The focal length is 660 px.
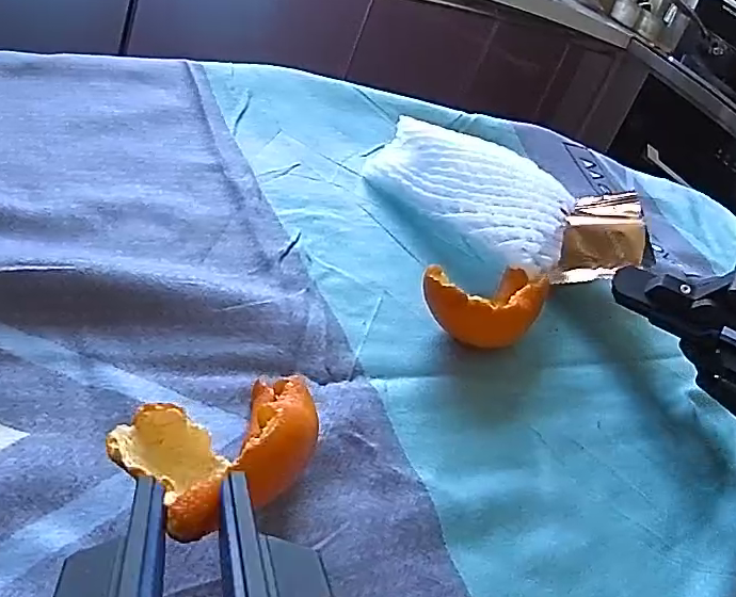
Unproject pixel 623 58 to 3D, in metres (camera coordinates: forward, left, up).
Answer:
(1.517, -0.685, 0.598)

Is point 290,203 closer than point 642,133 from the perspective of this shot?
Yes

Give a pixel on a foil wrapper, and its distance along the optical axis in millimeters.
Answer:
(604, 238), 321 millimeters

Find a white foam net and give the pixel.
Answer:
[482,192]

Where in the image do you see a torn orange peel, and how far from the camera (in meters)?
(278, 446), 0.152 meters

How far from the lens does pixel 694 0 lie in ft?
5.70

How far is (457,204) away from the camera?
312 millimetres

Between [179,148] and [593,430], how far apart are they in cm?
22.6

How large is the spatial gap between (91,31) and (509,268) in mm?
452

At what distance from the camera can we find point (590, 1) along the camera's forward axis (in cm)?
168.7

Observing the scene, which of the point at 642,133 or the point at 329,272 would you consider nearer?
the point at 329,272

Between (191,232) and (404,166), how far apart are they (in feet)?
0.43

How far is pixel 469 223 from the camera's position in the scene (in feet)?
0.99

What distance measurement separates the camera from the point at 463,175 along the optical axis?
326 millimetres

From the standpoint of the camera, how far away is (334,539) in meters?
0.17

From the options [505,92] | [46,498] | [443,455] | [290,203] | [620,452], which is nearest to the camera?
[46,498]

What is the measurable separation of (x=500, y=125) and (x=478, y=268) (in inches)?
8.56

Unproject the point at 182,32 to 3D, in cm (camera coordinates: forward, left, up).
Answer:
(60.5, 17.3, 27.1)

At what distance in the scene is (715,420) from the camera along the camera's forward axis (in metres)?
0.33

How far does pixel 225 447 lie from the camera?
0.18m
